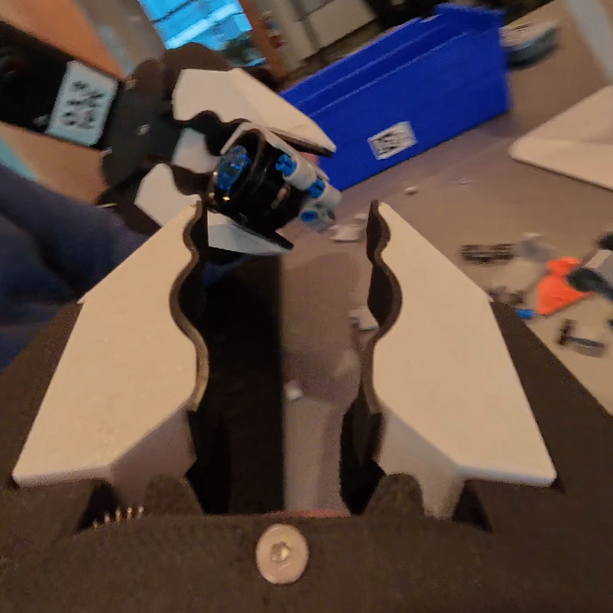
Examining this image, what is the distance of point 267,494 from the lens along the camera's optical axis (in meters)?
0.26

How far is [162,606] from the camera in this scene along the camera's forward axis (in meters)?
0.05

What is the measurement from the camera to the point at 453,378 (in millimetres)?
79

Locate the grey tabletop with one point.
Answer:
[434,234]

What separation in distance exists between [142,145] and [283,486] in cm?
20.5

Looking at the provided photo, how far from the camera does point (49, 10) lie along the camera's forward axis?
1.983ft

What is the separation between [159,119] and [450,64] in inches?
13.56

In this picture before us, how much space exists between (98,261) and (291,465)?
25.2 cm

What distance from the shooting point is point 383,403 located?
0.244 ft

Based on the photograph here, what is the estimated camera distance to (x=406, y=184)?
45.2 cm

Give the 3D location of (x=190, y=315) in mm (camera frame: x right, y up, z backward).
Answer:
(-28, -1, -104)

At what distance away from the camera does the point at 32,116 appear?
0.663ft

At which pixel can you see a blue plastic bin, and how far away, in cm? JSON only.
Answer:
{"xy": [406, 85], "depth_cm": 43.9}

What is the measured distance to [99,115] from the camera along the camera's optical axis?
233mm

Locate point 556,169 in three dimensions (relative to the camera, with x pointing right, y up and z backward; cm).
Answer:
(20.1, 11.4, -35.9)
